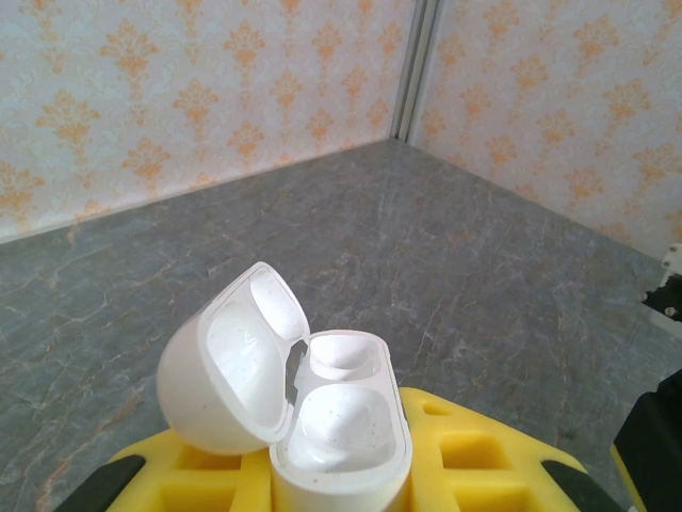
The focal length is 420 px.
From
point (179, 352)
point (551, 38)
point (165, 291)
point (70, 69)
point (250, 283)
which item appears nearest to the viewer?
point (179, 352)

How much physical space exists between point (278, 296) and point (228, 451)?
41 millimetres

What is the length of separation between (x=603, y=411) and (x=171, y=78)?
54.7 centimetres

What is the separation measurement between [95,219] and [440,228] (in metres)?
0.41

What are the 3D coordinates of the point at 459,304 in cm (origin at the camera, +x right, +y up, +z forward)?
(12.4, -4.8, 42.0)

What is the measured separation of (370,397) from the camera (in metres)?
0.07

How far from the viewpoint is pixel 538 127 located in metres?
0.65

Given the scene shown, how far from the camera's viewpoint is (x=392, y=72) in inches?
29.25

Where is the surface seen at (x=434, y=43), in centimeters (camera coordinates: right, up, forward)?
(17.1, 37.0, 72.2)

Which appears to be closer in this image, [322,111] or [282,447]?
[282,447]

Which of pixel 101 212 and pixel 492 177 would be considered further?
pixel 492 177

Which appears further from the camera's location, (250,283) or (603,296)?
(603,296)

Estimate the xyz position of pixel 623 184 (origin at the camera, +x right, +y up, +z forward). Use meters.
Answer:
(0.411, 0.104, 0.592)

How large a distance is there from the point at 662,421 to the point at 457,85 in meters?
0.64

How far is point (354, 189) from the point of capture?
0.59 meters

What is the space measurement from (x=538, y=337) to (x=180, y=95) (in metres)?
0.48

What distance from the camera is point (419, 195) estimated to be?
60.3cm

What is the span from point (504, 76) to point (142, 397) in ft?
2.19

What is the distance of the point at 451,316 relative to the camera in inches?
15.94

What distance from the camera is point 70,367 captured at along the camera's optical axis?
308 mm

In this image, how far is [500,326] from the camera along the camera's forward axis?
1.316 ft

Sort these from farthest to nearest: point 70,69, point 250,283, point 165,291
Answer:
1. point 70,69
2. point 165,291
3. point 250,283

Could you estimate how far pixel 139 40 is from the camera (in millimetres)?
441
